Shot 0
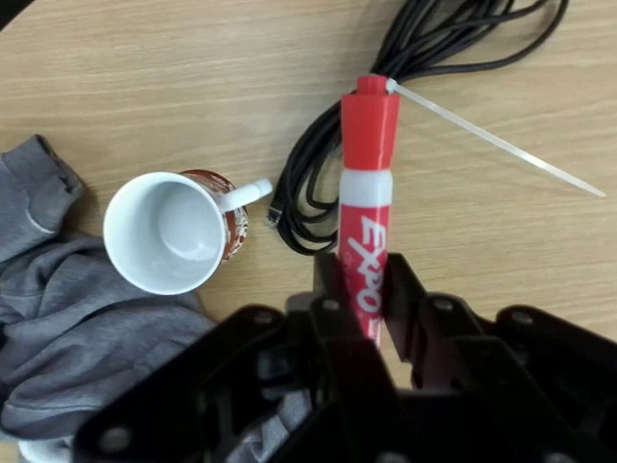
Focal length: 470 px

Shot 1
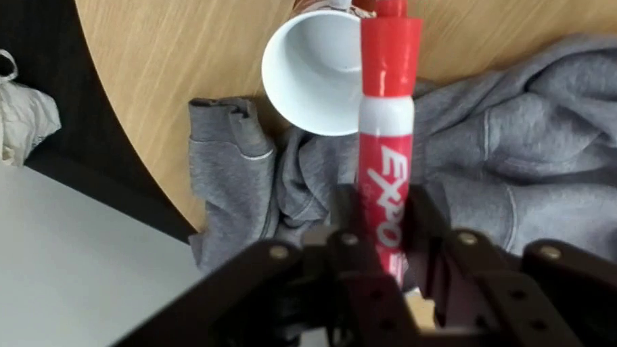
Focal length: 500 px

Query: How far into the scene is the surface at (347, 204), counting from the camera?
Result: Roughly 0.150 m from the viewpoint.
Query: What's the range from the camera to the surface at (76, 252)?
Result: It's roughly 1.450 m from the lens.
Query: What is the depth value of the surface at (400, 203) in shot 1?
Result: Close to 0.159 m.
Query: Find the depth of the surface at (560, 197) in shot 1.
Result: I'd estimate 0.358 m.
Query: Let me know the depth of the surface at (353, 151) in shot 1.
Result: It's about 0.392 m away.
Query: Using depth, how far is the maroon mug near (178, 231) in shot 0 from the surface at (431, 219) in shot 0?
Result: Looks like 0.223 m.
